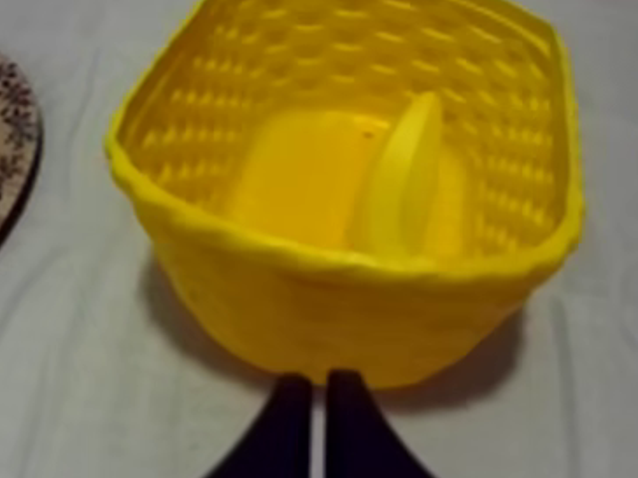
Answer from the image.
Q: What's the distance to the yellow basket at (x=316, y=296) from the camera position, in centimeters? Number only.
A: 22.3
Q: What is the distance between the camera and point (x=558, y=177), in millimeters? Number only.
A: 274
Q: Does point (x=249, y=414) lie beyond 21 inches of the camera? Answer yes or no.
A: No.
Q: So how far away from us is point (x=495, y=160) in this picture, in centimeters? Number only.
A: 36.2
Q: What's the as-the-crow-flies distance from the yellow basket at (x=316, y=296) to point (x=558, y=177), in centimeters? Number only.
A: 12.2
